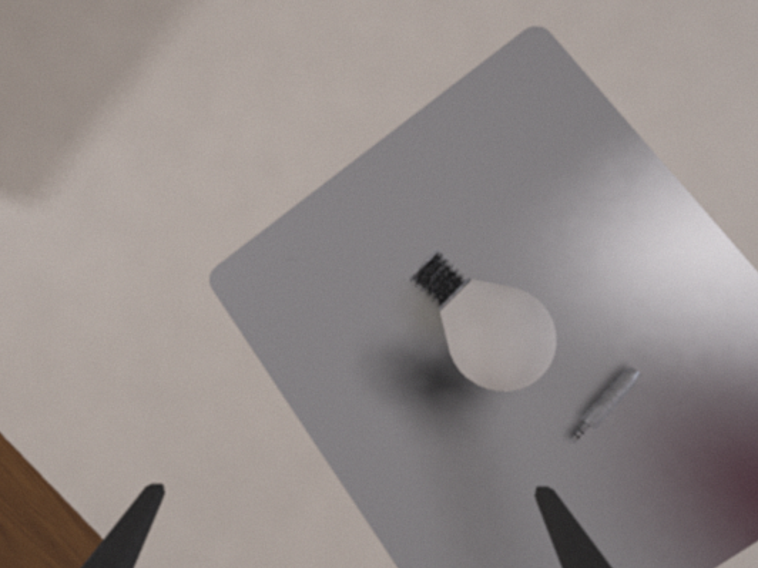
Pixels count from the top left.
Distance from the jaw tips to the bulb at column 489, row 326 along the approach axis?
13.6 centimetres.
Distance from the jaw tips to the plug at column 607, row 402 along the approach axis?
14.7 centimetres.
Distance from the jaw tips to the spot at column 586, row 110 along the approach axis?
23.3 centimetres.
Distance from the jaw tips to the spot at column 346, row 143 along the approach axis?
24.9 centimetres.
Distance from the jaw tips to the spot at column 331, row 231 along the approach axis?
22.5 centimetres.
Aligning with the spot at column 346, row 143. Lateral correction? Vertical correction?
Left: 0.5 centimetres, up: 4.4 centimetres.
